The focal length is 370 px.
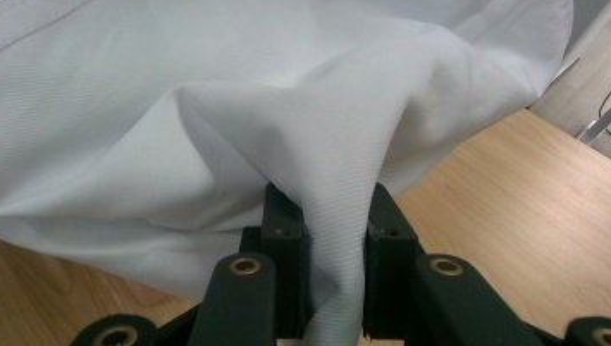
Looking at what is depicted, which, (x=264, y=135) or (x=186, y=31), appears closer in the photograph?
(x=264, y=135)

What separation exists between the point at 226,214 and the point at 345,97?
4.9 cm

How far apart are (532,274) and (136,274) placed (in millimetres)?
302

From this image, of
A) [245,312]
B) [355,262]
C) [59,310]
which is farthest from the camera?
[59,310]

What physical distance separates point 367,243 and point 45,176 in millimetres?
90

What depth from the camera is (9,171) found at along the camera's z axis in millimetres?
97

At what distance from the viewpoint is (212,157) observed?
10.3 centimetres

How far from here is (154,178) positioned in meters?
0.097

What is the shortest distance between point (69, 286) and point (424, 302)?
0.222 m

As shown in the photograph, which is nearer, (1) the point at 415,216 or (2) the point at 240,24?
(2) the point at 240,24

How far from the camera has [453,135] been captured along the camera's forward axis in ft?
0.438

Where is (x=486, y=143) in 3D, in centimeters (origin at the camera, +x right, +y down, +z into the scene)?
(19.1, -3.1, 40.5)

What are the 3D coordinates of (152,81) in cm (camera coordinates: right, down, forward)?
(-4.6, -2.7, 11.1)

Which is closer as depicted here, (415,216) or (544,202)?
(415,216)

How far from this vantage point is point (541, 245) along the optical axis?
32.1 centimetres

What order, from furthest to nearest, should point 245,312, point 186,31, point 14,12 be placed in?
point 186,31 > point 14,12 > point 245,312

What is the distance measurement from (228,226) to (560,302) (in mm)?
286

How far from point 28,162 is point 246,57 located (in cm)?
7.1

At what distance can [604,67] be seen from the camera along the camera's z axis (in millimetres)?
2259

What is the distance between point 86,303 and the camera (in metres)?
0.209

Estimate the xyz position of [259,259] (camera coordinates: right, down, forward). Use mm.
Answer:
(-9, 17, 72)

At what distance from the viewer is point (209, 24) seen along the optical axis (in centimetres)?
12.6

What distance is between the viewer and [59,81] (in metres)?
0.101
